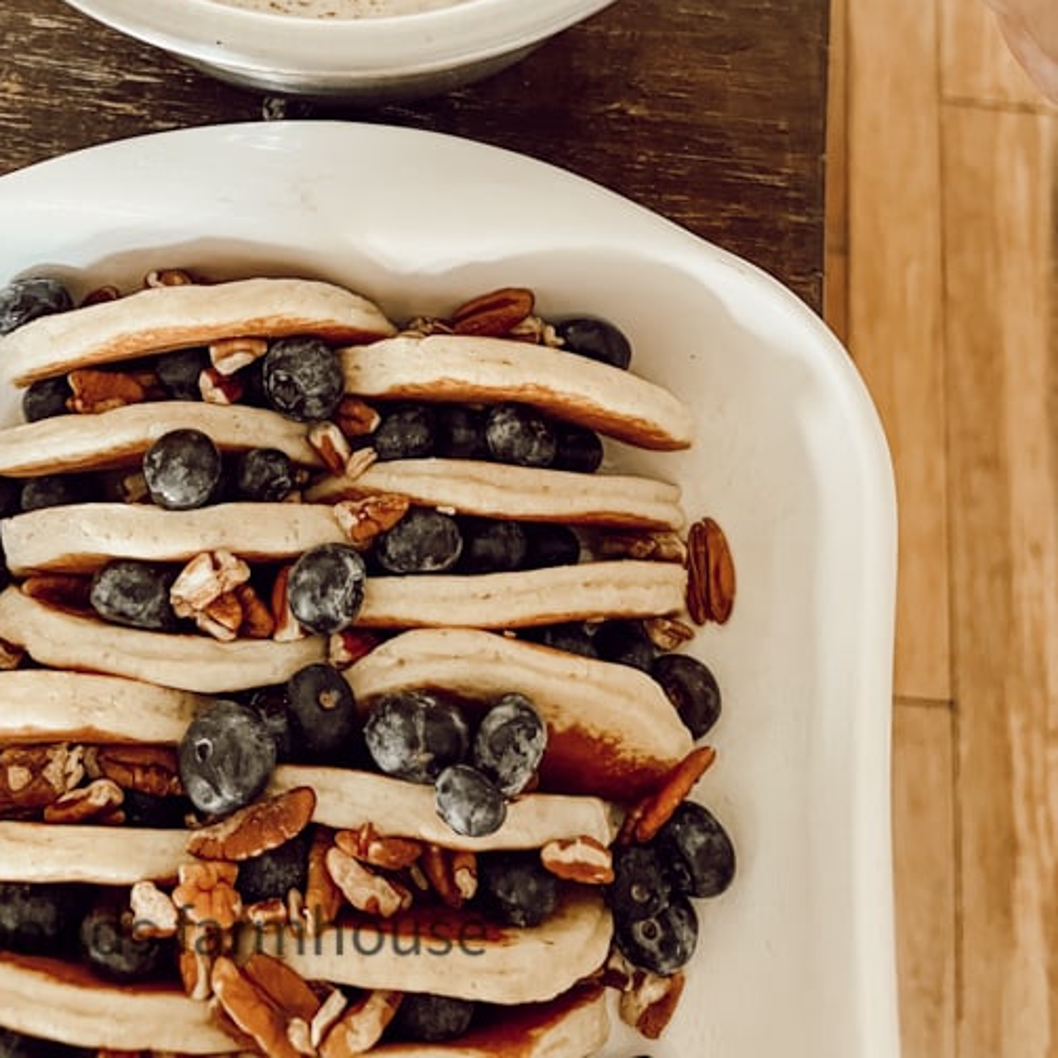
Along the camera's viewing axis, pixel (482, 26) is 14.7 inches out.
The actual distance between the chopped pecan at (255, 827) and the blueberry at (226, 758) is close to 0.5 inches.
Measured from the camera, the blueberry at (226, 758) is 14.6 inches away.
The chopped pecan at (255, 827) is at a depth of 14.6 inches.
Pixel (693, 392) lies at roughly 16.8 inches from the camera.
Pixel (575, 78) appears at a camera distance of 18.2 inches.
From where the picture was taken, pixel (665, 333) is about 16.5 inches away.
